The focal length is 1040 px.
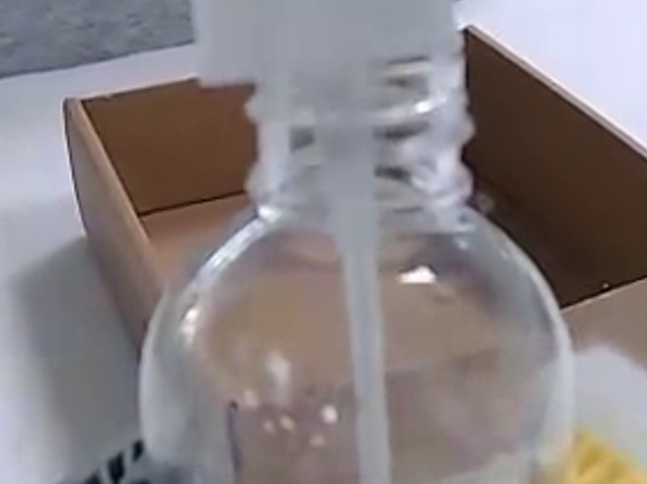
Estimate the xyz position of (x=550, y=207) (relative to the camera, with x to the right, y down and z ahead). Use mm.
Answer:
(77, -12, 358)

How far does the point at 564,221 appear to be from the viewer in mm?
353

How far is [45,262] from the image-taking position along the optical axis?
13.85 inches

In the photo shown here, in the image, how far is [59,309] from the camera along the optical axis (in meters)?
0.33

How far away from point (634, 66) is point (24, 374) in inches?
12.27

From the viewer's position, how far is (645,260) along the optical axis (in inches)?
12.64

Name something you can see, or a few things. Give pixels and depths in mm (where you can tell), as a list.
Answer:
- clear bottle (346, 387)
- cardboard box (624, 211): 324 mm

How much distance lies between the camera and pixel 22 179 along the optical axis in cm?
39.3

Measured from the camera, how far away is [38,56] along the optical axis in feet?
1.46

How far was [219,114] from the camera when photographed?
0.36m

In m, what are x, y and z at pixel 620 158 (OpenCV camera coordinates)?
(0.090, -0.025, 0.320)

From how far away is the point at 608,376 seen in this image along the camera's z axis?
0.28m
